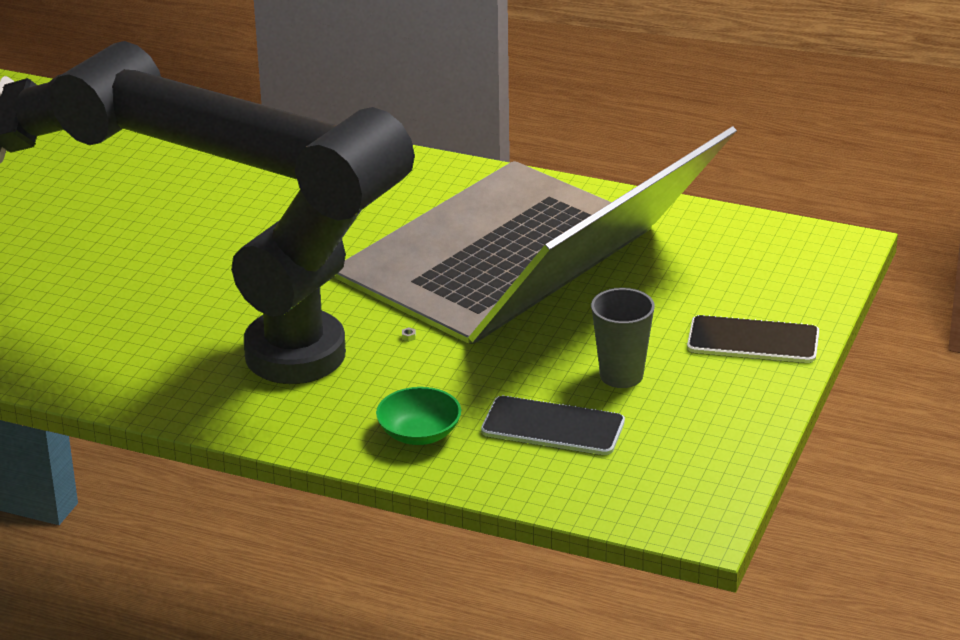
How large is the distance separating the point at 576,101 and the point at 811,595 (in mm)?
1572

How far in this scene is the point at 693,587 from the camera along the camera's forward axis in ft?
12.178

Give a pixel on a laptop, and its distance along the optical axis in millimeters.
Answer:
(501, 236), 3099 millimeters

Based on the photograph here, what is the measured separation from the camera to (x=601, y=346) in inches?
110.94

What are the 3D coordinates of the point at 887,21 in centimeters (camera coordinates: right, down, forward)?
(83.8, -61.4, 505.0)

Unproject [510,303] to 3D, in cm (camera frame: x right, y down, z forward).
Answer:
(3.6, -1.9, 286.9)

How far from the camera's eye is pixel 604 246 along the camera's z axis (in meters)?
2.999

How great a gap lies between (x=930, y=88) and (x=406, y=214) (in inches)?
83.16

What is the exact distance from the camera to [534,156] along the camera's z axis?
188.73 inches

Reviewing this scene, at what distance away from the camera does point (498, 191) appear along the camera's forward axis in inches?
125.63

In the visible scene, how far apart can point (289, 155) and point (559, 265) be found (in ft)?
1.223

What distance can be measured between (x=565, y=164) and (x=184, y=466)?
3.768ft

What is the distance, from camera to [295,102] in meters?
4.497

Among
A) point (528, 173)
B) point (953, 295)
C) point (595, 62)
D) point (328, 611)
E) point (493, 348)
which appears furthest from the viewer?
point (595, 62)

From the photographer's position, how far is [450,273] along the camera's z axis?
3028mm

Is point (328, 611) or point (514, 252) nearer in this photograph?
point (514, 252)

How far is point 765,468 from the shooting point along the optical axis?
106.76 inches

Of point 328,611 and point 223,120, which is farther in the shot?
point 328,611
